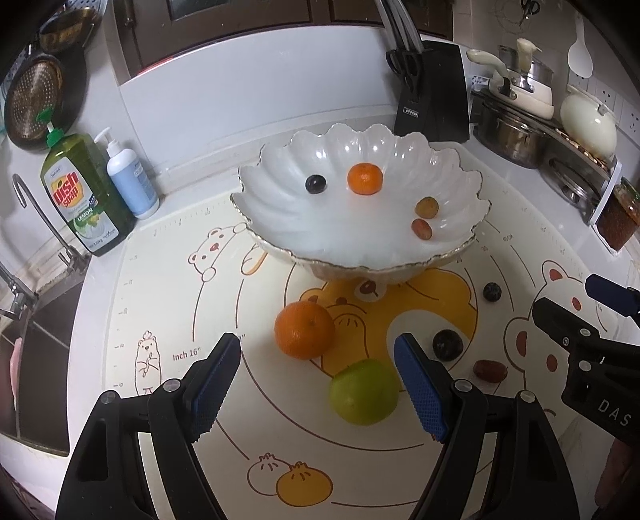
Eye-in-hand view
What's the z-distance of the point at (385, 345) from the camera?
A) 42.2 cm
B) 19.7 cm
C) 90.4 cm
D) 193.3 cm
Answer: B)
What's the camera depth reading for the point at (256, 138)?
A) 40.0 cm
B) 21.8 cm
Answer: A)
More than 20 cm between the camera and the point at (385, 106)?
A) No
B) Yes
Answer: B)
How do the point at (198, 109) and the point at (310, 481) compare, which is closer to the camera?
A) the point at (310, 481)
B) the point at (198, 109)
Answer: A)
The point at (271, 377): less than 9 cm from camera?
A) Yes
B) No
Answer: B)
